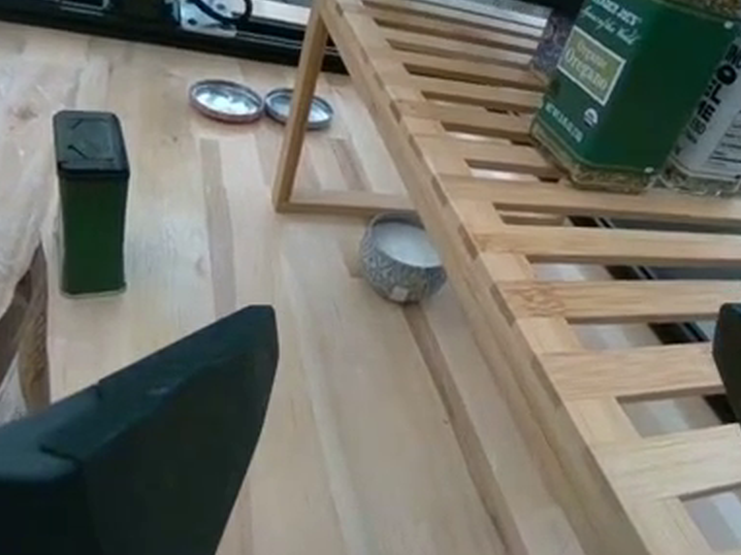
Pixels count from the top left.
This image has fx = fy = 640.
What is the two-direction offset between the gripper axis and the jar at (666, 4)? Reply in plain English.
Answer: I'd say 6.3 cm right and 5.4 cm up.
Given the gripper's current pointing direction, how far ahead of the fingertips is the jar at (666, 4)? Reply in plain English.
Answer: Something like 12.2 cm.
